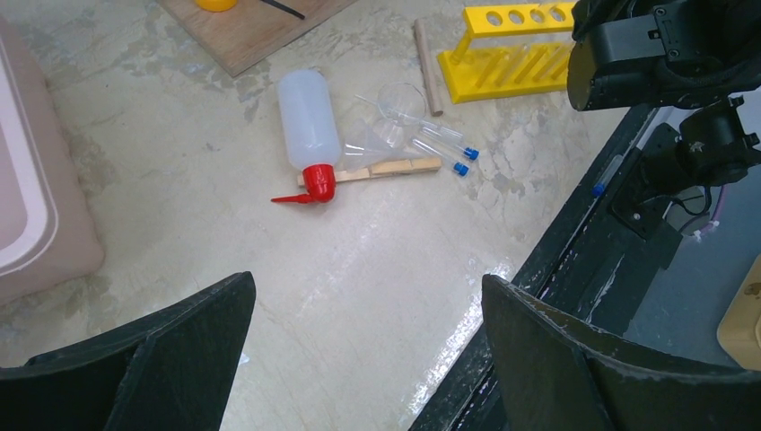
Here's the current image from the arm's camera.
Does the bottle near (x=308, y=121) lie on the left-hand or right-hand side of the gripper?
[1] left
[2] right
1

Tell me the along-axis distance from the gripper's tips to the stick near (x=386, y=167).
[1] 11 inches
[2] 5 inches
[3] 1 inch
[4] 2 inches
1

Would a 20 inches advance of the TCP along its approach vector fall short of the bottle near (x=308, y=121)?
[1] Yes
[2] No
2

